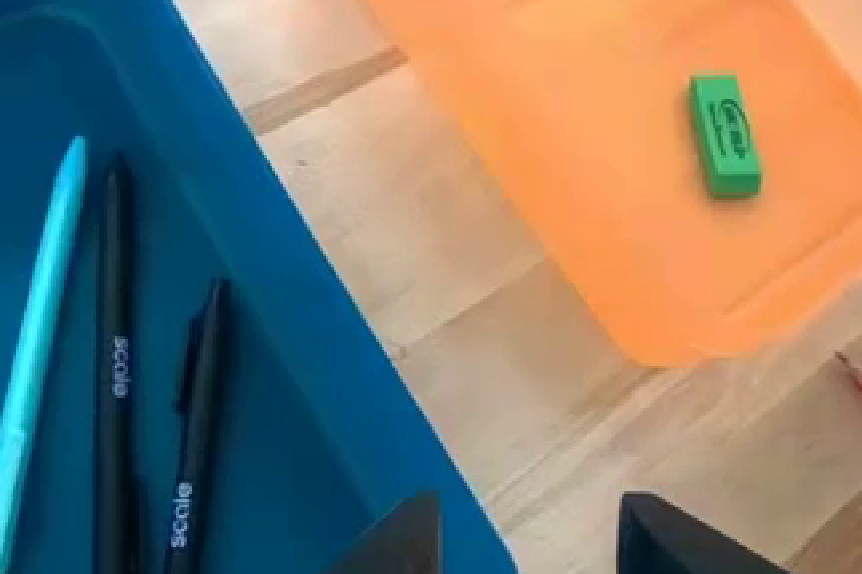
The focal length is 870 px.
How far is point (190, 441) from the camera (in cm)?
25.7
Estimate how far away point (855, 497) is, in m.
0.315
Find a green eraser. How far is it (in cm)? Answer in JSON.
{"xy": [727, 137], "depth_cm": 33.2}
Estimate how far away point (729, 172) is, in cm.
32.7
